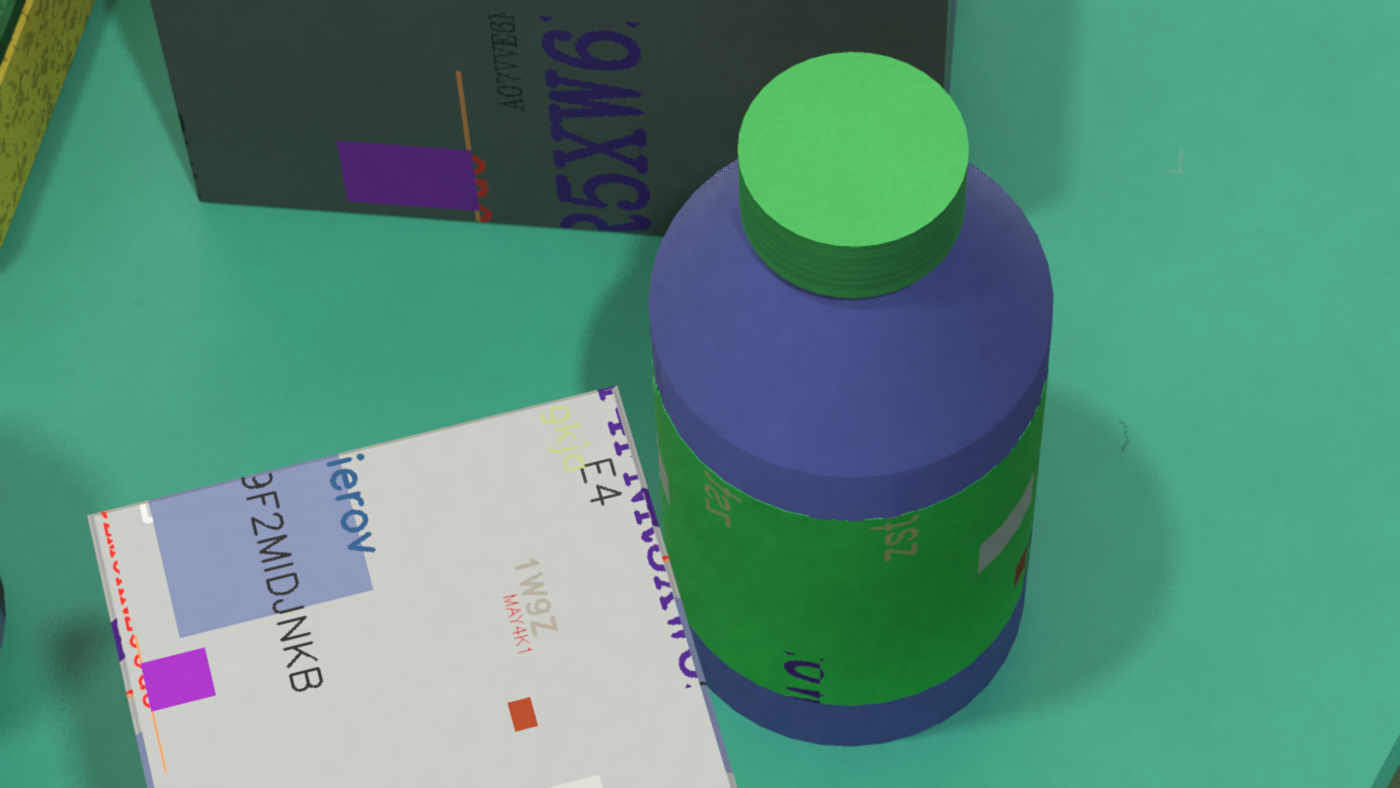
**Tell me which of the bottle at (850,407) and the spot at (285,176) is more distant from the lens.
a: the bottle at (850,407)
b: the spot at (285,176)**
b

**Next: the spot at (1126,619) or the spot at (413,687), which is closer to the camera?
a: the spot at (1126,619)
b: the spot at (413,687)**
b

**How far away does the spot at (1039,434) sit from the point where this was shot?
a: 584 mm
b: 371 mm
c: 236 mm
d: 150 mm**
a

